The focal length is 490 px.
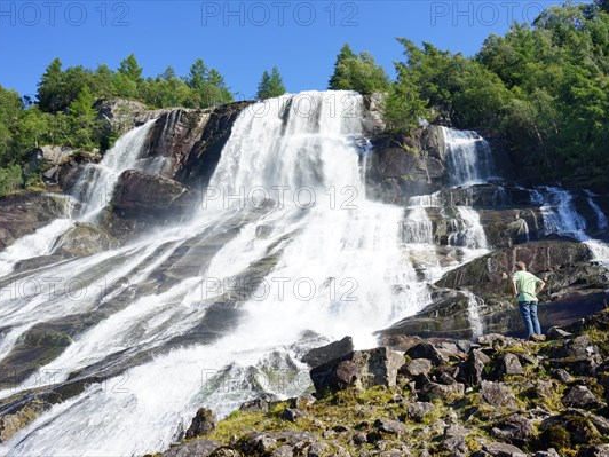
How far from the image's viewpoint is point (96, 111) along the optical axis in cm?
4968

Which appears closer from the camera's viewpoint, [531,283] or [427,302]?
[531,283]

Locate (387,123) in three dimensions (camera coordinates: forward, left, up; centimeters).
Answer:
(3761, -638, 810)

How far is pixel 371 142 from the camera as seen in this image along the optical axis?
37.6m

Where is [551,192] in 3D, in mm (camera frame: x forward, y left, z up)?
(28576, -14506, 2088)

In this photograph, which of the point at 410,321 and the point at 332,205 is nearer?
the point at 410,321

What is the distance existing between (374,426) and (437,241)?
19.9m

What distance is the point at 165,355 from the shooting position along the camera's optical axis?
14.2m

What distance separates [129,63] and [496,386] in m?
82.9

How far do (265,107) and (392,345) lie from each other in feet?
108

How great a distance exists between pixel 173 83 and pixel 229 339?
62398 mm

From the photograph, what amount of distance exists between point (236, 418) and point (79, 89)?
6147cm

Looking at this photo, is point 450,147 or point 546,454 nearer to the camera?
point 546,454

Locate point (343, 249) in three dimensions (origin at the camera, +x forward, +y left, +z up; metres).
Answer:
(25.36, -2.05, -1.07)

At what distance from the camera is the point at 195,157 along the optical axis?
135 ft

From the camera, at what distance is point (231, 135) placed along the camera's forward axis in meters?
40.7

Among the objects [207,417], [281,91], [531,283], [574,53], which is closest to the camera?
[207,417]

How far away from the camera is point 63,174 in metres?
40.4

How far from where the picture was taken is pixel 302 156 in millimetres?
37477

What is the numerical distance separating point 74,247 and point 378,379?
86.9 ft

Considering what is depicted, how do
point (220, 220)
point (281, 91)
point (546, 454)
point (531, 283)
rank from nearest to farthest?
point (546, 454)
point (531, 283)
point (220, 220)
point (281, 91)

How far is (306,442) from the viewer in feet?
18.0

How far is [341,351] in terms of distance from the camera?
13.0 m
